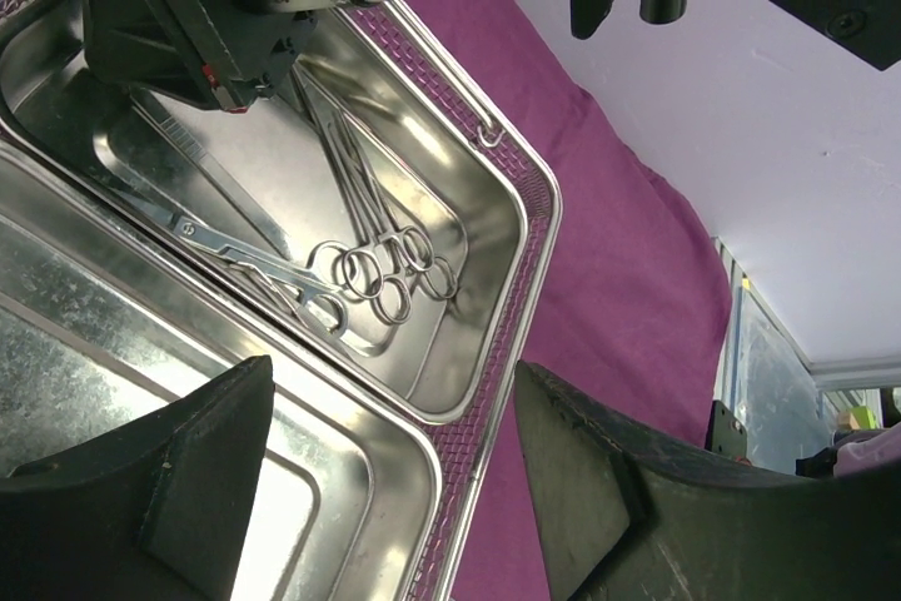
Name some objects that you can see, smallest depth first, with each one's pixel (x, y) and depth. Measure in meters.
- silver surgical scissors: [317, 296]; 0.278 m
- silver surgical scissors: [387, 252]; 0.315 m
- purple cloth: [632, 312]; 0.481 m

